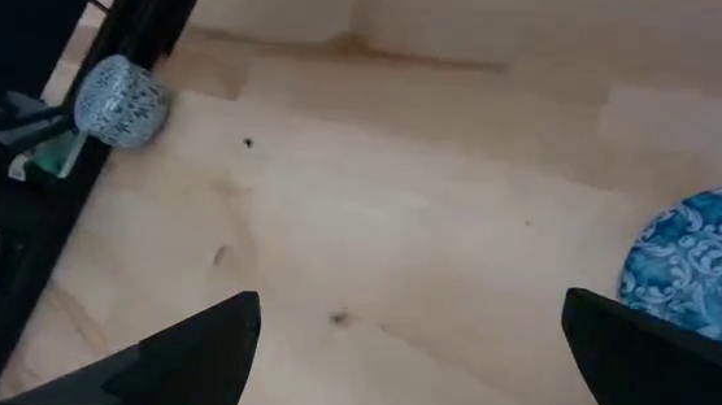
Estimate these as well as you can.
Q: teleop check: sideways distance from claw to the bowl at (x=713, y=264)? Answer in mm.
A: 77 mm right, roughly.
